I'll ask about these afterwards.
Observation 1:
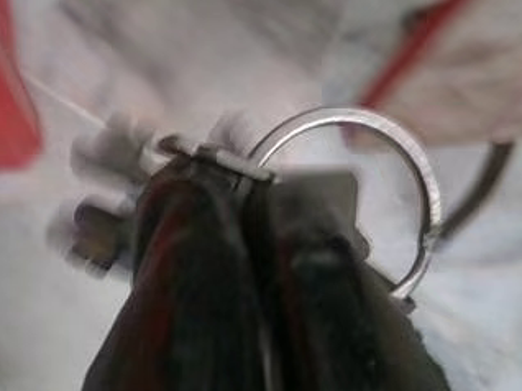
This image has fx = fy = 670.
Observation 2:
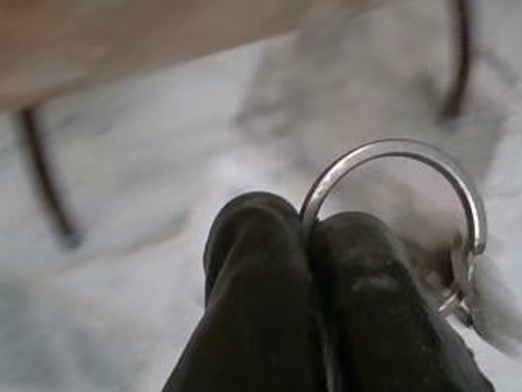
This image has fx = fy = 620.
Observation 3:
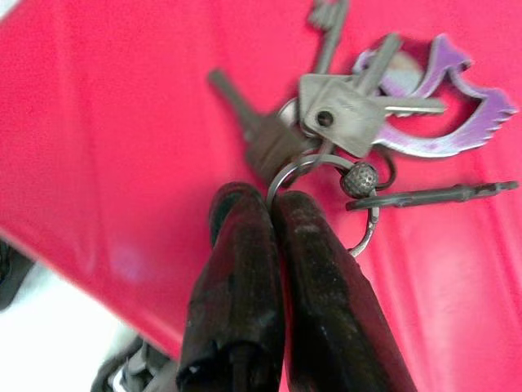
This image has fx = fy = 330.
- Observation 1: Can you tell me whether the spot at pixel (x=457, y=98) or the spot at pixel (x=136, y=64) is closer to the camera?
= spot at pixel (x=457, y=98)
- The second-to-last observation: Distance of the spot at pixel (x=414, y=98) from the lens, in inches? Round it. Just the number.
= 30
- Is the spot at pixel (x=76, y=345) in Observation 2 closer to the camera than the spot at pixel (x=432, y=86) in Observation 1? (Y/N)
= N
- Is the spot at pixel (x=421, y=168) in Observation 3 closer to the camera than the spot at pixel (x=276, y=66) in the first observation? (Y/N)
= Y
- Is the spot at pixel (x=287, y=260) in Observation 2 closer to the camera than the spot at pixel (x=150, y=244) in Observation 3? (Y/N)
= Y
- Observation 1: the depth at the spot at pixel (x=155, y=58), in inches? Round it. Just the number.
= 29
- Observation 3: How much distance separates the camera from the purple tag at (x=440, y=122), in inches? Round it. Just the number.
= 5
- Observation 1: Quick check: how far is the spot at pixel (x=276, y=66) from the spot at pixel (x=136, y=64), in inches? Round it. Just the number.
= 6
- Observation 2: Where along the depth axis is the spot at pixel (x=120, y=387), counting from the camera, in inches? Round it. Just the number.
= 26
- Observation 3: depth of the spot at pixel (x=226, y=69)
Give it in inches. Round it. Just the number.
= 5
